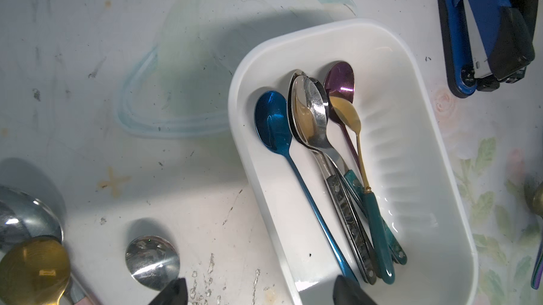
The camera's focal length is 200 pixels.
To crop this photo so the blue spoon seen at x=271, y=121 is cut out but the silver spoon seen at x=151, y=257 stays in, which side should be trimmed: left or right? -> Right
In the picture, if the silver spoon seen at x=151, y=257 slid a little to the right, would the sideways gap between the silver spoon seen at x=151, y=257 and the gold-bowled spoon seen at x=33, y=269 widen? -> Yes
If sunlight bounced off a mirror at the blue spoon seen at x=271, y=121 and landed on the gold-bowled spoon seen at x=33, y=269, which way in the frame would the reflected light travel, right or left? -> Left
